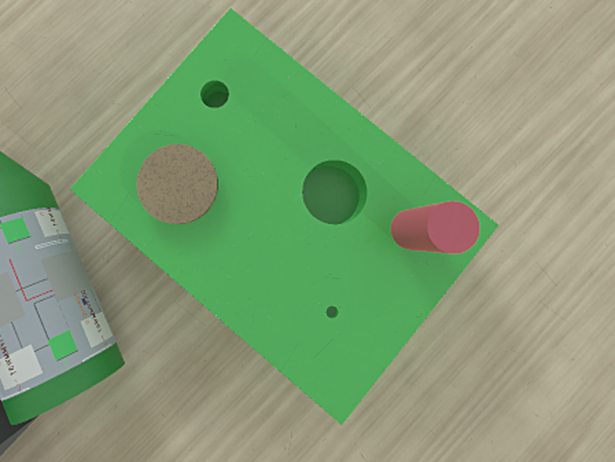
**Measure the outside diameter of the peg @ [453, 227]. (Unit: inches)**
Approx. 1.0 in

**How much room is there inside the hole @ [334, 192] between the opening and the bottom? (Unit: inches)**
Approx. 0.9 in

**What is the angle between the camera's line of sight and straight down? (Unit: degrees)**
Approx. 5 deg

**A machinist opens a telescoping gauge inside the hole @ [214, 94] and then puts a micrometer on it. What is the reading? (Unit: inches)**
Approx. 0.7 in

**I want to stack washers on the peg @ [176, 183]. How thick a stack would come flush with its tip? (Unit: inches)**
Approx. 0.3 in

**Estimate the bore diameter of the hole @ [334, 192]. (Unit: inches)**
Approx. 1.5 in

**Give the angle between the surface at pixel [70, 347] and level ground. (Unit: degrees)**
Approx. 42 deg

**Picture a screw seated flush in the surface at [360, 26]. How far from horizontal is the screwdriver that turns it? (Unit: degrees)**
Approx. 90 deg

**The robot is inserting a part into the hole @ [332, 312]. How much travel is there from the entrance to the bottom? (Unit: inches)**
Approx. 0.2 in

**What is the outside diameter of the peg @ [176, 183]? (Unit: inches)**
Approx. 1.9 in

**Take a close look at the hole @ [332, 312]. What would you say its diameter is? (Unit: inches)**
Approx. 0.3 in

